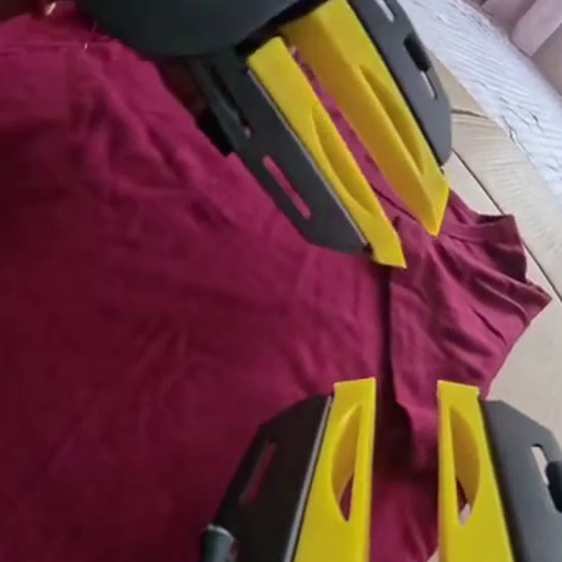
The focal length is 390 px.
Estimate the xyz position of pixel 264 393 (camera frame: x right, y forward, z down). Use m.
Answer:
(-0.015, 0.306, 0.086)

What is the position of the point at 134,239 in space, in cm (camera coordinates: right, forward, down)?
(-12.5, 34.0, -3.9)

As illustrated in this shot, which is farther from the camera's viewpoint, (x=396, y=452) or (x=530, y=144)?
(x=530, y=144)

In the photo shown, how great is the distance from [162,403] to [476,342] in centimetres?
32.3

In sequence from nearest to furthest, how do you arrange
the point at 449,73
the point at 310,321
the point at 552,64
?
1. the point at 310,321
2. the point at 449,73
3. the point at 552,64

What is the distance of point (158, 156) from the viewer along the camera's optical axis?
397 mm

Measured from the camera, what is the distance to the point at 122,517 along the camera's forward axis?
8.72 inches

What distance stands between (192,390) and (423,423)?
19.7 cm

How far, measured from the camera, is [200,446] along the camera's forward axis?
26.7cm

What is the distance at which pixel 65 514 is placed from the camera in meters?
0.208

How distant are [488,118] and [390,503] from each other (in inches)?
45.32

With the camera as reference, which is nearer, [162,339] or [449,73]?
[162,339]

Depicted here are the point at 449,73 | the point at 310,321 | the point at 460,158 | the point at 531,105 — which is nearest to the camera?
the point at 310,321

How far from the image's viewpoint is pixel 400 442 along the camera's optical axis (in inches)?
12.01

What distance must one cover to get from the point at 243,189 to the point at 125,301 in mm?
176

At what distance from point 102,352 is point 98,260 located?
0.255 feet

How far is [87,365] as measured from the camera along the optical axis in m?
0.269

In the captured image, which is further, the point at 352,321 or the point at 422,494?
the point at 352,321

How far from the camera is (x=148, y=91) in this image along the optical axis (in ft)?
1.451

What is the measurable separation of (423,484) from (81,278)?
1.062ft

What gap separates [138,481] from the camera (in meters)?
0.239

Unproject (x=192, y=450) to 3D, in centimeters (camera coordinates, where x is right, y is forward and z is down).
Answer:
(-6.8, 26.3, 11.3)

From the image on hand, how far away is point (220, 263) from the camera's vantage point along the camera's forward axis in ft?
1.195
